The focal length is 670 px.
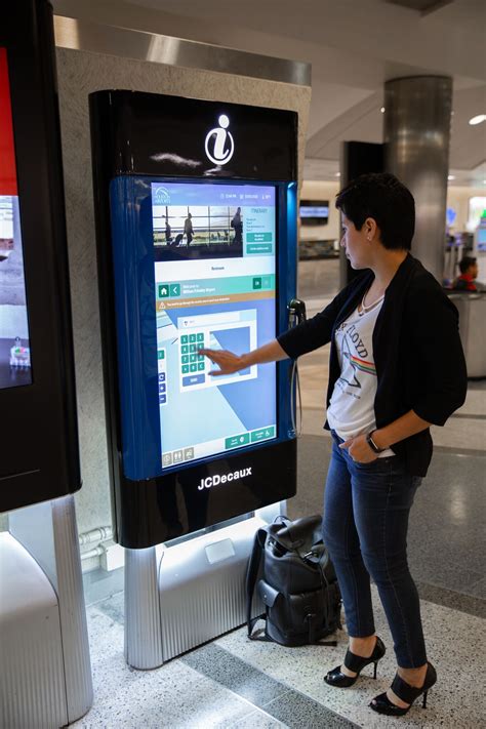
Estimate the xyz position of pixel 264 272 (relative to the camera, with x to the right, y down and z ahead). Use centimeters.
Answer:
(8, -33, 241)

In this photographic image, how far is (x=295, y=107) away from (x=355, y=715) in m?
2.28

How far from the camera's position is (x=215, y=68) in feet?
8.11

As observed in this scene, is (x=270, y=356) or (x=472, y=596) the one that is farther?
(x=472, y=596)

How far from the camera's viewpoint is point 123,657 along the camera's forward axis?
2.41 m

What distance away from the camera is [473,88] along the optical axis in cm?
868

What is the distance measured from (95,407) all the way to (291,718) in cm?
125

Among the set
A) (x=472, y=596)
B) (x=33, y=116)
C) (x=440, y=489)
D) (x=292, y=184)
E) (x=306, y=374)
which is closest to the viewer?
(x=33, y=116)

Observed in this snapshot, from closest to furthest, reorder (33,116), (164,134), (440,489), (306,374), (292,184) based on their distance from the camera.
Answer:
(33,116) → (164,134) → (292,184) → (440,489) → (306,374)

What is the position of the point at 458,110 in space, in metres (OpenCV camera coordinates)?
(3.19, -3.75, 9.87)

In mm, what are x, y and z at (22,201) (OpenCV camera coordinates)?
(-559, -412, 1690)

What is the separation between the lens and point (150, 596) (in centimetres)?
229

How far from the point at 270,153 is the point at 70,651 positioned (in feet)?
5.67

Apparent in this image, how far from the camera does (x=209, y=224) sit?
2.19m

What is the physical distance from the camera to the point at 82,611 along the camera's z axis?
82.7 inches

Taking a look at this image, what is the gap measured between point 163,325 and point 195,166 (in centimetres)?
50

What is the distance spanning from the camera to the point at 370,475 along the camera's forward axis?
193 centimetres

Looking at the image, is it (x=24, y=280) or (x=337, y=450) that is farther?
(x=337, y=450)

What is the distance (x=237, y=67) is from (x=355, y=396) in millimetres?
1388

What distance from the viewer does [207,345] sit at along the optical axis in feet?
7.50

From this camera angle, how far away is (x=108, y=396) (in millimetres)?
2121

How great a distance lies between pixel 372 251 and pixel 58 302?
89 cm
